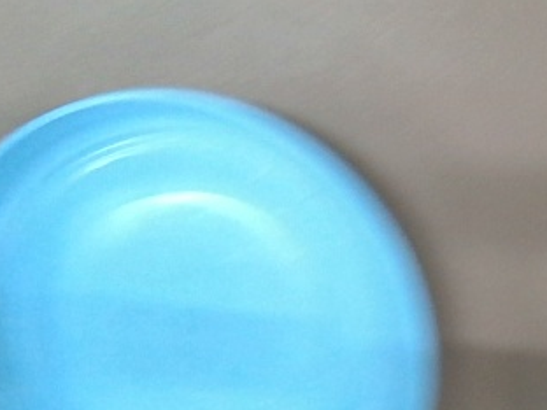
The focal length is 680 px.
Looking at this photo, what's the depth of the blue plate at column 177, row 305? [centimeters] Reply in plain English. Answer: From the viewpoint of this photo, the blue plate at column 177, row 305 is 28.1cm away.
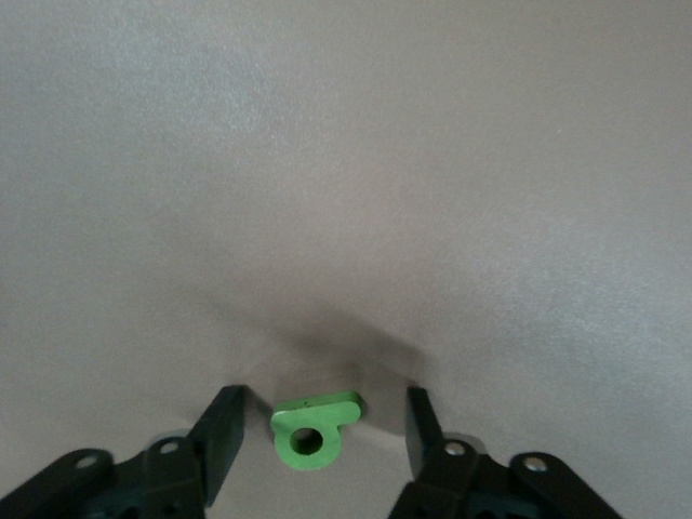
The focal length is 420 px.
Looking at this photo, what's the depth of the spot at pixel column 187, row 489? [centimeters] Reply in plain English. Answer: From the viewpoint of this photo, the spot at pixel column 187, row 489 is 8.9cm away.
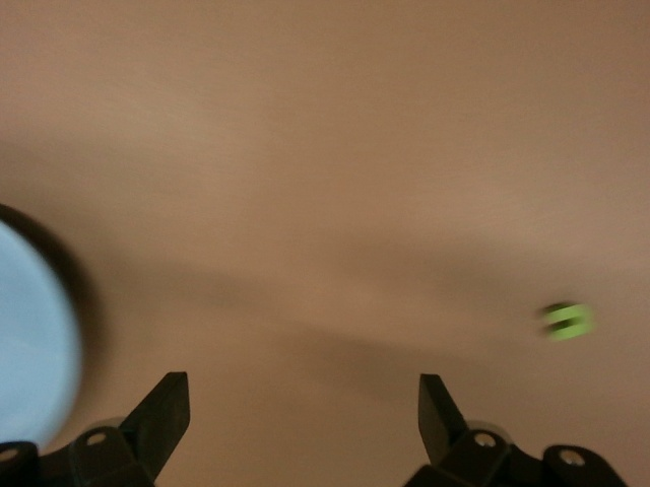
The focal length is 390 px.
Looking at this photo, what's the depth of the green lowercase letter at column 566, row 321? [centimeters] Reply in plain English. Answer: From the viewpoint of this photo, the green lowercase letter at column 566, row 321 is 28.4cm away.
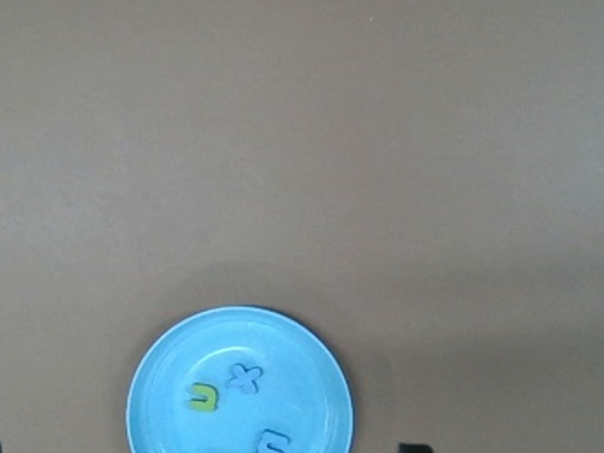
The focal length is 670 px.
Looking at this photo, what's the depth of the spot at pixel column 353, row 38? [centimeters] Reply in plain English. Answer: From the viewpoint of this photo, the spot at pixel column 353, row 38 is 61.4cm away.
